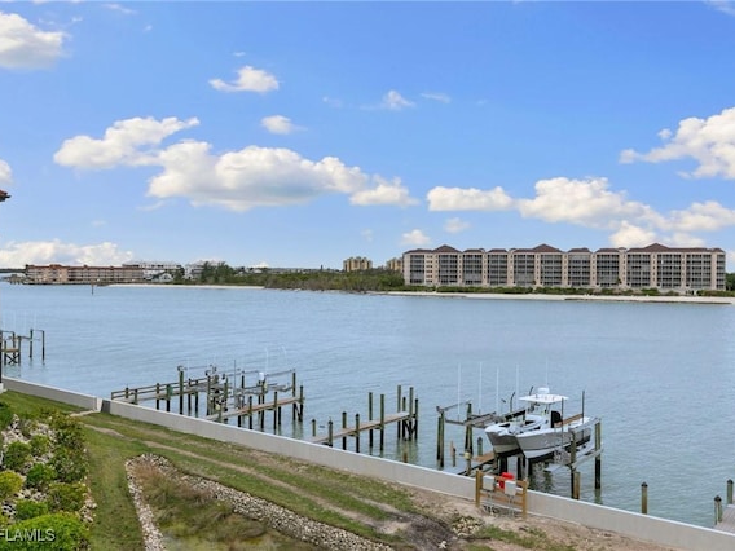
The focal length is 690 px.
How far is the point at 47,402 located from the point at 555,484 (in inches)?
943

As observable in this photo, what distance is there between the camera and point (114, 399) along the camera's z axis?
125 feet

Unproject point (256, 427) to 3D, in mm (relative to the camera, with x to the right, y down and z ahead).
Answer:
(-6202, 8548, 39058)

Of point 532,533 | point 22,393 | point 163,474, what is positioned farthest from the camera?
point 22,393

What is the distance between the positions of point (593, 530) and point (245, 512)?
9924mm

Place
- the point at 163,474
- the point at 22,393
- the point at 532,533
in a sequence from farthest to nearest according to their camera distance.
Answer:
the point at 22,393 → the point at 163,474 → the point at 532,533

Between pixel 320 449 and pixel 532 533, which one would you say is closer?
pixel 532 533

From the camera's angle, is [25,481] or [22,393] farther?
[22,393]

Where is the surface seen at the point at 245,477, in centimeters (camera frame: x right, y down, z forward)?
(-400, 664, 2278)

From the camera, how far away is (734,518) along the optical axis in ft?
68.6

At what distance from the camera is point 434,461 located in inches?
1229

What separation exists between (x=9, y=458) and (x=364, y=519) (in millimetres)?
10285

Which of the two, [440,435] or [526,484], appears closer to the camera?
[526,484]

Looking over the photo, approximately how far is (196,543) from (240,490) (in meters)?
2.63

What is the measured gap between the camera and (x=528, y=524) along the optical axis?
63.8 feet

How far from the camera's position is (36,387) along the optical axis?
36.3 m

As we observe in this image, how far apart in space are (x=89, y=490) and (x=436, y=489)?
415 inches

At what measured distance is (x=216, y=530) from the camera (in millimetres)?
19816

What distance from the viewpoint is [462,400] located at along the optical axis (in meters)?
46.0

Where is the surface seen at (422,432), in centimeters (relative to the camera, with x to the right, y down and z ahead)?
(293, 838, 3689)

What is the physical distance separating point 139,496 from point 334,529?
6658 mm

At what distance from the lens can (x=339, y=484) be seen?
22.3 metres

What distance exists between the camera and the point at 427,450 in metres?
33.2
